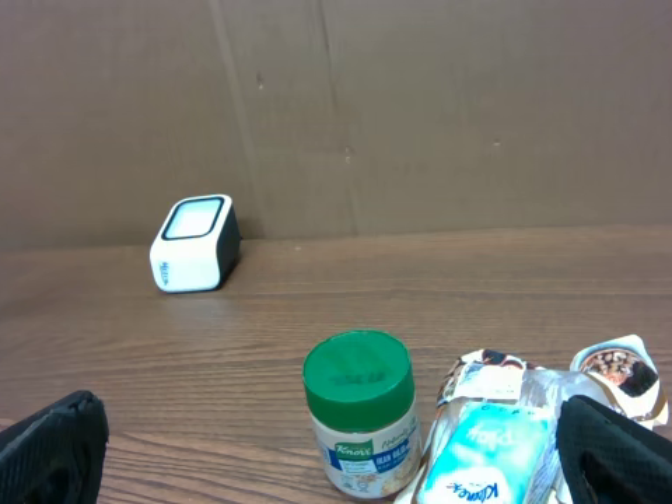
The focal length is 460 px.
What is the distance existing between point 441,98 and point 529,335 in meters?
0.308

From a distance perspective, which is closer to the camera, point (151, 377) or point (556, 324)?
point (556, 324)

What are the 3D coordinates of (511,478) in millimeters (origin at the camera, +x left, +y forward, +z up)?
(-81, 208, -105)

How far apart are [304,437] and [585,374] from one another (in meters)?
0.195

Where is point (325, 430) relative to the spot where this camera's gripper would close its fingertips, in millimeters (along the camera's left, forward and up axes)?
(7, 162, -66)

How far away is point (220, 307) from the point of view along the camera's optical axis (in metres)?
0.531

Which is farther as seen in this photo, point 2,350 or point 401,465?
point 2,350

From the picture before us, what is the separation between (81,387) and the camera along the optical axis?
432 mm

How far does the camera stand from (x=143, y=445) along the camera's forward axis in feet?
1.150

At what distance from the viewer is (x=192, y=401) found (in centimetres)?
38.9

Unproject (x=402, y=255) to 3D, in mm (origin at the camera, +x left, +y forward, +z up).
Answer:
(-85, 577, -4)

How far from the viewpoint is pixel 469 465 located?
21.9 centimetres

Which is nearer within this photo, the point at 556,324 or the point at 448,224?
the point at 556,324

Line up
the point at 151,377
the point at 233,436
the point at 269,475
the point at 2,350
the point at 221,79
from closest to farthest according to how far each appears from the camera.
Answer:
1. the point at 269,475
2. the point at 233,436
3. the point at 151,377
4. the point at 2,350
5. the point at 221,79

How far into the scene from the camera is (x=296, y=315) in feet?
1.600

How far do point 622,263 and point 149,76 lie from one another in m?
0.647

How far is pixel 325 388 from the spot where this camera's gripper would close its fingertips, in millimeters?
164

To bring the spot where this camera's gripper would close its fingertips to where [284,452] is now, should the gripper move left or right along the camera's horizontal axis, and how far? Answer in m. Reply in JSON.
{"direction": "left", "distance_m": 0.037}

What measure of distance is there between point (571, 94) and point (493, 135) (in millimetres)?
95

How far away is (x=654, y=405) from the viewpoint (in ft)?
0.844

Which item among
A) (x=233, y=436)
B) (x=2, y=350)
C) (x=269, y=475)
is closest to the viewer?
(x=269, y=475)

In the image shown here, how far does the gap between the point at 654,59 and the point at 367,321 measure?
1.371ft

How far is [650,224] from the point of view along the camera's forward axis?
543mm

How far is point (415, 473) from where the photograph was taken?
0.927ft

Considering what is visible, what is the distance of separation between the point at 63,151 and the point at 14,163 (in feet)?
0.391

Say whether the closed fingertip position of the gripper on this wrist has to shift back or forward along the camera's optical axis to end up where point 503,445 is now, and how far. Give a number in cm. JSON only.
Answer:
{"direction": "forward", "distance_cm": 12.6}

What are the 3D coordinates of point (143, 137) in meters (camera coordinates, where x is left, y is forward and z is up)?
(0.292, 0.691, 0.174)
